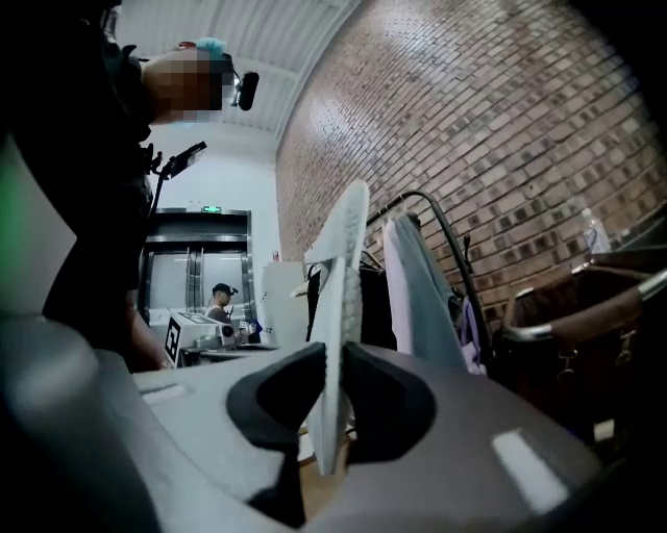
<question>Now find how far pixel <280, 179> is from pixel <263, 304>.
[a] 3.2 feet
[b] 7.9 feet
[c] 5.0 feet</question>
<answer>b</answer>
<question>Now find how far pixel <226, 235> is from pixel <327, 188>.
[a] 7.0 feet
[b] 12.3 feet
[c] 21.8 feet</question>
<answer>a</answer>
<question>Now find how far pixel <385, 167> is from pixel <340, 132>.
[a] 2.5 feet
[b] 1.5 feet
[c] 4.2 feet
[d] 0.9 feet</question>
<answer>a</answer>
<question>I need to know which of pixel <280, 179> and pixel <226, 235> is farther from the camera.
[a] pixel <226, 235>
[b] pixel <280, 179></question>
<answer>b</answer>
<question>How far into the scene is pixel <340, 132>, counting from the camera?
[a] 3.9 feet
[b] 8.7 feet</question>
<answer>a</answer>
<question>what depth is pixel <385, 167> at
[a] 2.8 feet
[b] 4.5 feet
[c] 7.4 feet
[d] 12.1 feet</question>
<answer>a</answer>
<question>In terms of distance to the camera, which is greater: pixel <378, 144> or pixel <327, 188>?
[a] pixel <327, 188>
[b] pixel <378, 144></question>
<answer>a</answer>
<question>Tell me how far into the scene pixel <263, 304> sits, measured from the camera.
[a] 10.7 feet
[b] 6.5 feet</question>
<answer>b</answer>
